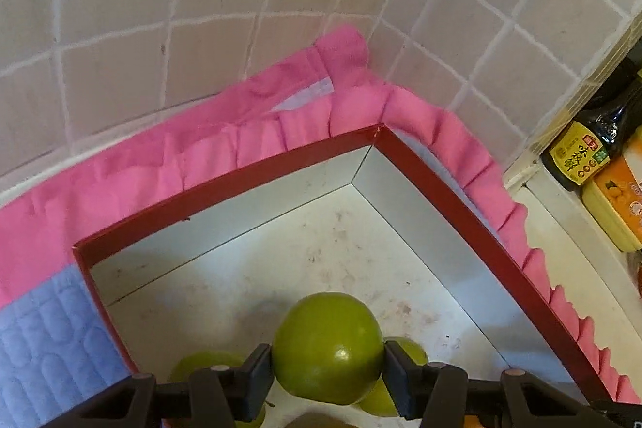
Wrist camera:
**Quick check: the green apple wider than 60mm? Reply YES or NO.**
NO

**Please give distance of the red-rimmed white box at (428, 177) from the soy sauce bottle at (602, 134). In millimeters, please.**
Approx. 369mm

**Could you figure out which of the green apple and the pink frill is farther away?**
The pink frill

